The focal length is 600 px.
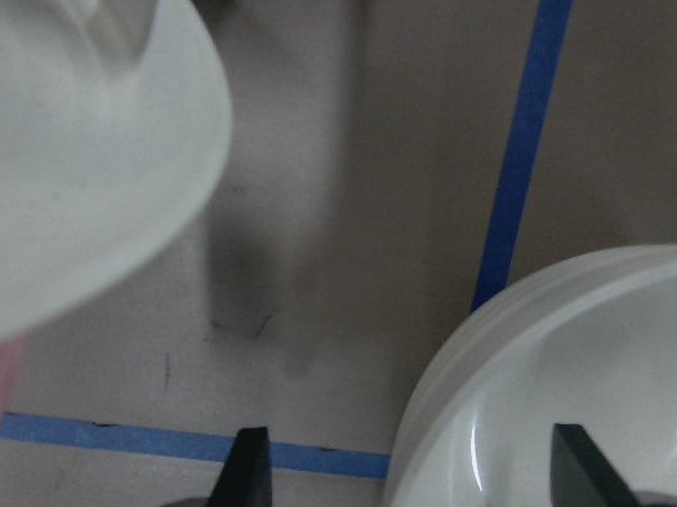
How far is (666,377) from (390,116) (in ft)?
0.410

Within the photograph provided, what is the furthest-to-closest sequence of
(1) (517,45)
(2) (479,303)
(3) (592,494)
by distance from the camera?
(2) (479,303) → (1) (517,45) → (3) (592,494)

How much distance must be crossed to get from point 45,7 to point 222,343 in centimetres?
10.7

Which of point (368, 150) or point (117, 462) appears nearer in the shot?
point (368, 150)

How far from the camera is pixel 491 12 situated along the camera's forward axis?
0.170 metres

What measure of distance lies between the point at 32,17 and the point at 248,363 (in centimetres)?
11.5

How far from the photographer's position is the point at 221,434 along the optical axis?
0.203m

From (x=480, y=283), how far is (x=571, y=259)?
0.029 meters

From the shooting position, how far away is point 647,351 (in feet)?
0.629

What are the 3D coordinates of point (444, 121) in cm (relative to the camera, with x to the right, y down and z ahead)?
(3.2, -4.0, 17.8)

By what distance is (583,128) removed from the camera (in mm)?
181

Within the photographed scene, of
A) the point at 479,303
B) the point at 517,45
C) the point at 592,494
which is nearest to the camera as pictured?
the point at 592,494

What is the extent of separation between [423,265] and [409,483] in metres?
0.076

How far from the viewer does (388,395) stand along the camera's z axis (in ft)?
0.662

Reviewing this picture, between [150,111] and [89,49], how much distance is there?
0.78 inches

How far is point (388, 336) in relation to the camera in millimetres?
196

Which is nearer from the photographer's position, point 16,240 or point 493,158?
point 16,240

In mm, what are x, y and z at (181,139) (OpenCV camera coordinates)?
(-36, -26, 136)

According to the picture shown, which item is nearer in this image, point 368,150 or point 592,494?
point 592,494

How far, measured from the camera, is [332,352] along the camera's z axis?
197 millimetres

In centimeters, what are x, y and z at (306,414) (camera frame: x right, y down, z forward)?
(-1.1, 5.4, 20.2)

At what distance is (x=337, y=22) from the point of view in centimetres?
16.9

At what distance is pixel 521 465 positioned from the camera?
201mm
